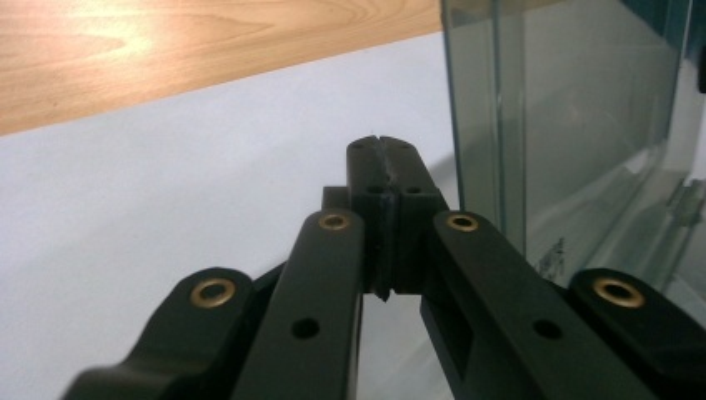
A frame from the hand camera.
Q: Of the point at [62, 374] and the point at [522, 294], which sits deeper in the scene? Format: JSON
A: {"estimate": "point at [62, 374]"}
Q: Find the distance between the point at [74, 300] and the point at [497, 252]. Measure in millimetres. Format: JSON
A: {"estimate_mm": 115}
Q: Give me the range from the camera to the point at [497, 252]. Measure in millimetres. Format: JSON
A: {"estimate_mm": 71}
